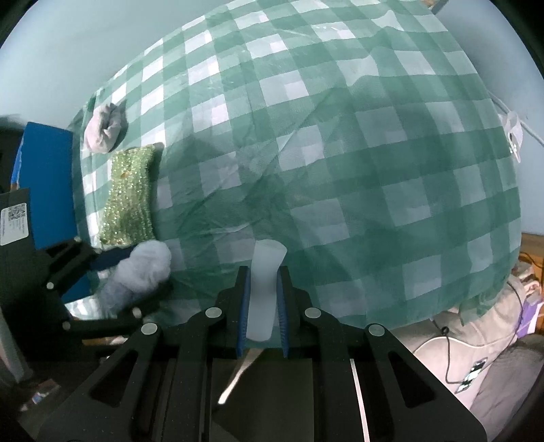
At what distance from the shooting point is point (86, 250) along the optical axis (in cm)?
13.4

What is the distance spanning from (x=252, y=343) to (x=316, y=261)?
3.73 inches

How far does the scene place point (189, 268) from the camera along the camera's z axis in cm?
17.9

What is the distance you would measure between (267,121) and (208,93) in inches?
2.82

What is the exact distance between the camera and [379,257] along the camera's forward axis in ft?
0.45

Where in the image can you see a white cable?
(443, 338)

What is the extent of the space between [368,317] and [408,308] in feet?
0.12

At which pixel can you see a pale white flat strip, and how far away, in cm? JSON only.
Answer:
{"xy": [267, 258], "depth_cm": 12.0}

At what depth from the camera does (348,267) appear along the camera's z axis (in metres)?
0.14

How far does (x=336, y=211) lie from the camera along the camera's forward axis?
5.71 inches

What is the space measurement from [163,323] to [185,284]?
6.6 cm

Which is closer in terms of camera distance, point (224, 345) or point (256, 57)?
point (224, 345)

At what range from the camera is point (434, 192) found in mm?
122

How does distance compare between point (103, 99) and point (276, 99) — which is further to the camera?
point (103, 99)

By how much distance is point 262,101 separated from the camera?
6.18 inches

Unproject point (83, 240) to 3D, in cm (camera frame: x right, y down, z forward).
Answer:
(-27.9, 3.2, 23.5)

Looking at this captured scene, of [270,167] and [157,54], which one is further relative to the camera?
[157,54]

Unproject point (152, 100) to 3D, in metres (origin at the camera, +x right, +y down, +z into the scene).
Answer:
(-0.129, -0.139, 0.190)

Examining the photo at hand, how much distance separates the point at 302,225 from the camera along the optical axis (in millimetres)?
152

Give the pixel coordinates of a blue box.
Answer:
(47, 183)
